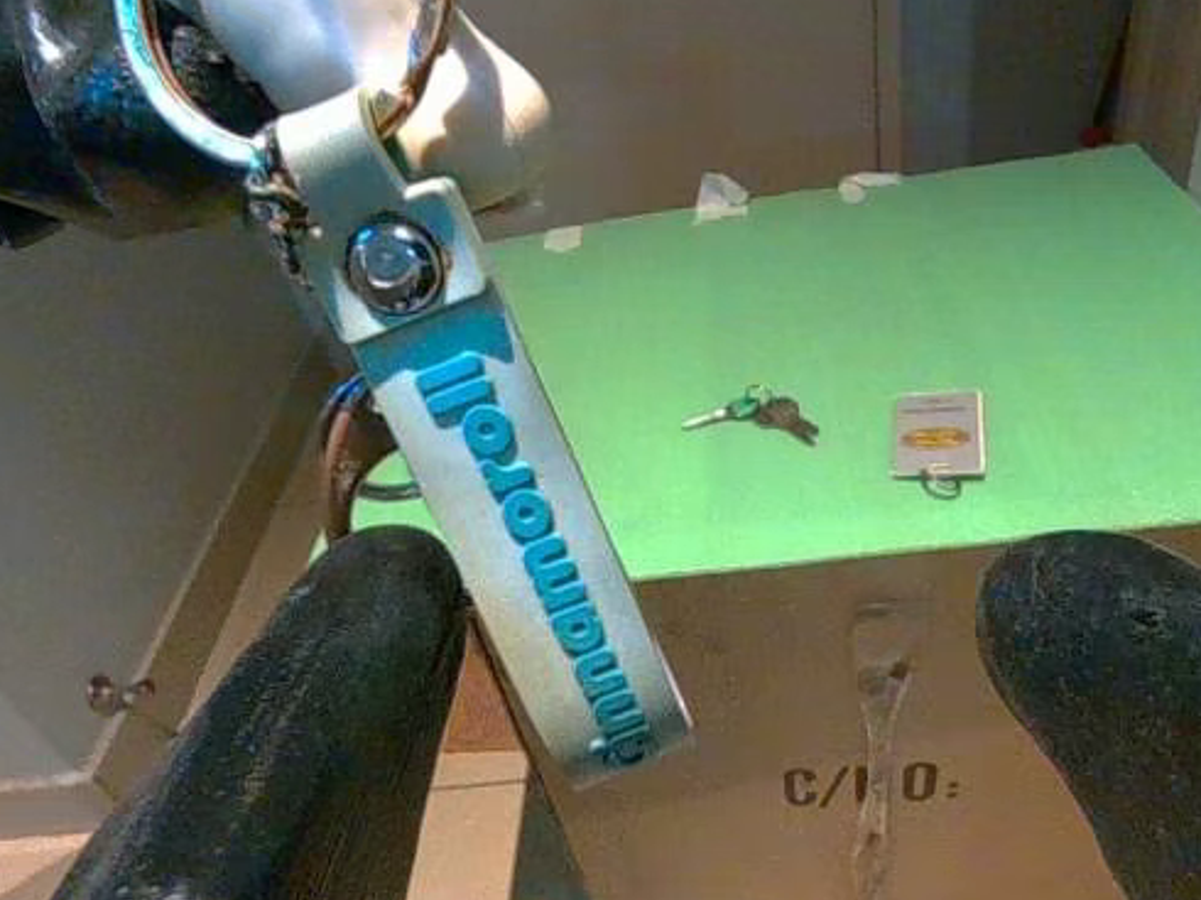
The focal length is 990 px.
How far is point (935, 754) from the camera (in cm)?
64.7
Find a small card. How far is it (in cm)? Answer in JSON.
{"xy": [937, 427], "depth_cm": 56.8}
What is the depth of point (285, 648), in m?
0.080
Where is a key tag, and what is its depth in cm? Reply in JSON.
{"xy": [381, 248], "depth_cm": 7.9}
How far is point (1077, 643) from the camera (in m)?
0.085
